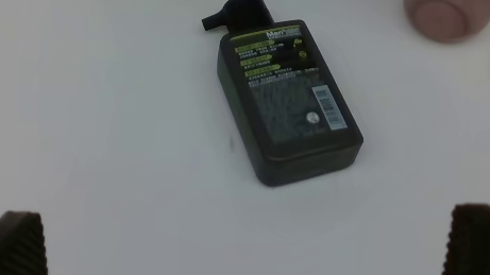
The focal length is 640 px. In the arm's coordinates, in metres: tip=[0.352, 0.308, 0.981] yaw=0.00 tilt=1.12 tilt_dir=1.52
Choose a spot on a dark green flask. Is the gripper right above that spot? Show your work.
Dark green flask: at (286, 101)
Going straight down, the gripper lands: below the image
Gap right in the image ≈ 0.053 m
Gap up in the image ≈ 0.185 m
Image right, in the arm's axes = (cos(yaw), sin(yaw)) = (cos(0.00), sin(0.00)) = (1.000, 0.000)
Image up, in the arm's axes = (-sin(yaw), cos(yaw)) = (0.000, 1.000)
Move = gap right · image right + gap up · image up = 0.053 · (1.000, 0.000) + 0.185 · (0.000, 1.000) = (0.053, 0.185) m
Goal = tip + move = (0.352, 0.308) + (0.053, 0.185) = (0.405, 0.493) m
Distance to move = √(0.053² + 0.185²) = 0.192 m
Lined up (within 0.02 m)? 0.192 ≥ 0.02, so no
